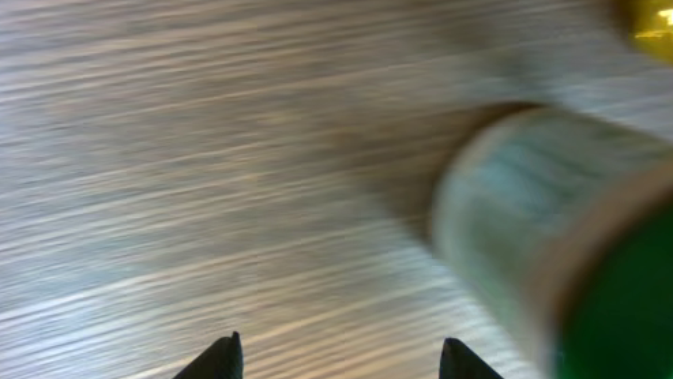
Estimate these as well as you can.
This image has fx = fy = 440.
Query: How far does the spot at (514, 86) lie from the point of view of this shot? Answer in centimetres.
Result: 13.6 centimetres
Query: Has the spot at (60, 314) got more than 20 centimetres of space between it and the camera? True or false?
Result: false
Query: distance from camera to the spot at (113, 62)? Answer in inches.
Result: 4.2 inches
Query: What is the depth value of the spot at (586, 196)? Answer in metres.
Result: 0.095 metres
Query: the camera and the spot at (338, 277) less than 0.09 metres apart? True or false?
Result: false
